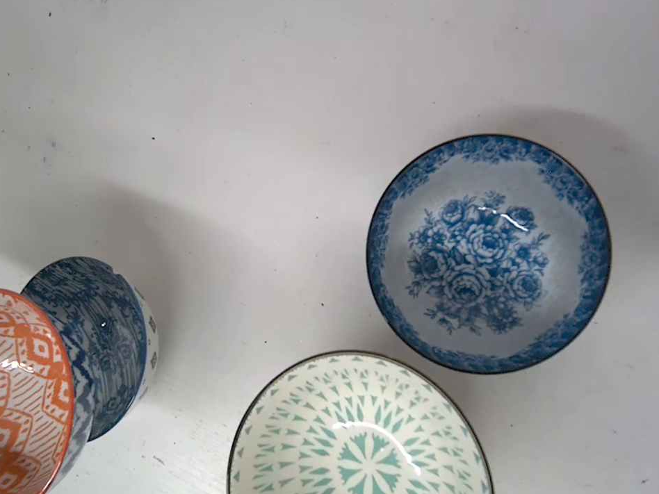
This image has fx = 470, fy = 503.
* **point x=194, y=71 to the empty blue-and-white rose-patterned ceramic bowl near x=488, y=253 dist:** 255 millimeters
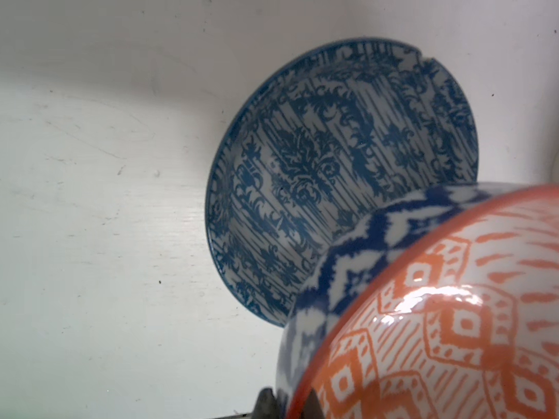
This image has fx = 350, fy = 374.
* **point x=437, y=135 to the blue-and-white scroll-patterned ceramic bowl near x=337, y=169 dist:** 52 millimeters
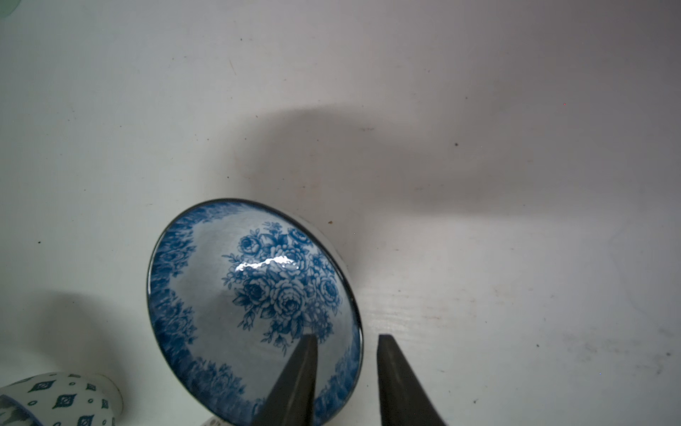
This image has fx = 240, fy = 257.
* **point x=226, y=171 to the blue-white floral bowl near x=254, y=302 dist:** 86 millimeters
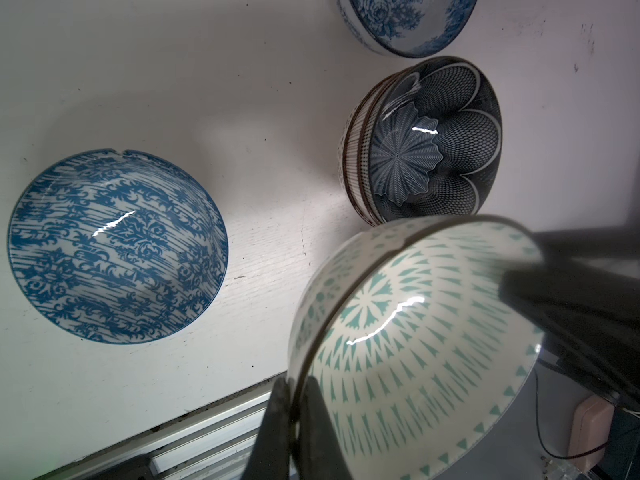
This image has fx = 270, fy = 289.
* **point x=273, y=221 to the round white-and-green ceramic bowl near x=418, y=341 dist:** 151 millimeters
